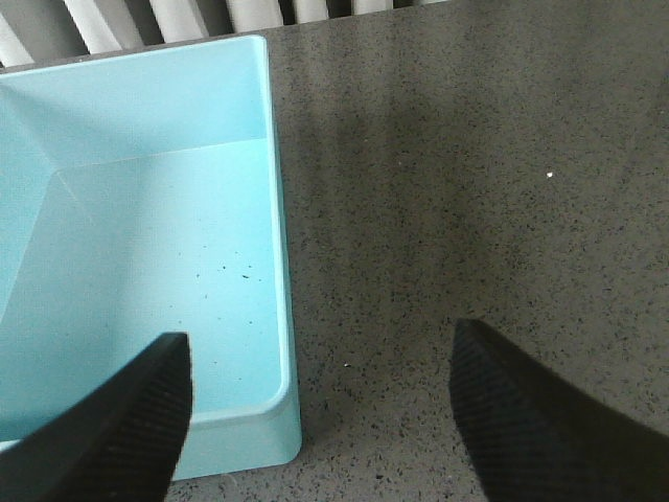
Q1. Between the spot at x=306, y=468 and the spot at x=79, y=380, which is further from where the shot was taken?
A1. The spot at x=79, y=380.

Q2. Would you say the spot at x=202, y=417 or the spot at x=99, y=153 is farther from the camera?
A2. The spot at x=99, y=153.

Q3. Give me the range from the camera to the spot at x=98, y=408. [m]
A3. Around 0.080m.

